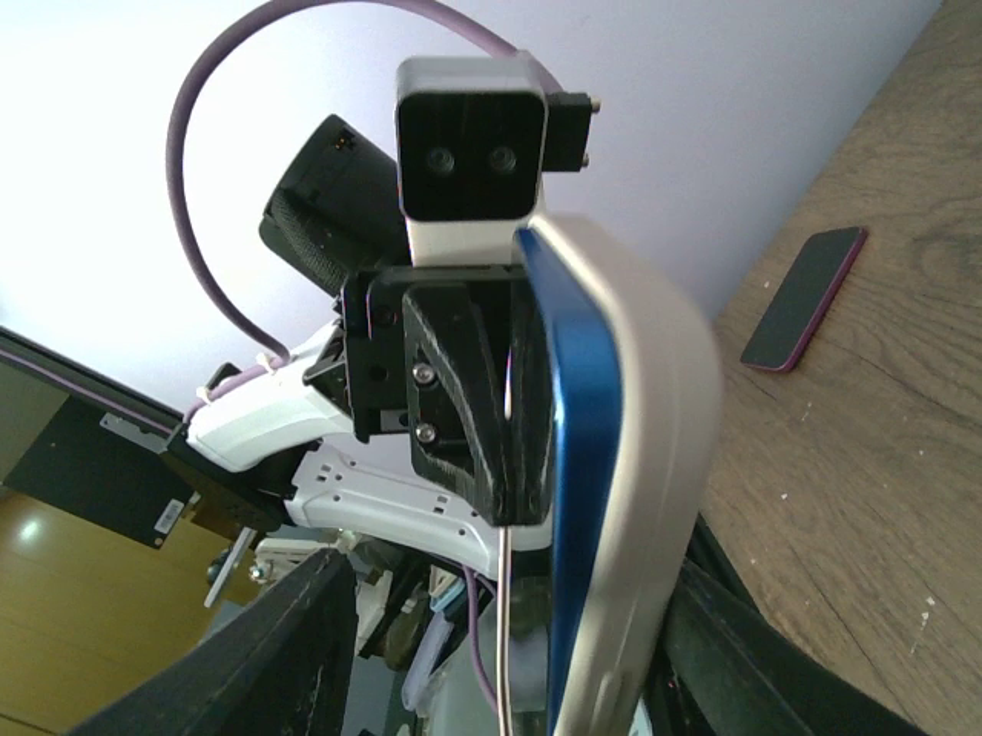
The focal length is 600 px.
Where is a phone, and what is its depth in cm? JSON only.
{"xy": [800, 305], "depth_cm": 54.0}
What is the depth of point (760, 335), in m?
0.573
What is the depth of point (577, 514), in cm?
7.6
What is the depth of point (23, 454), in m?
0.847
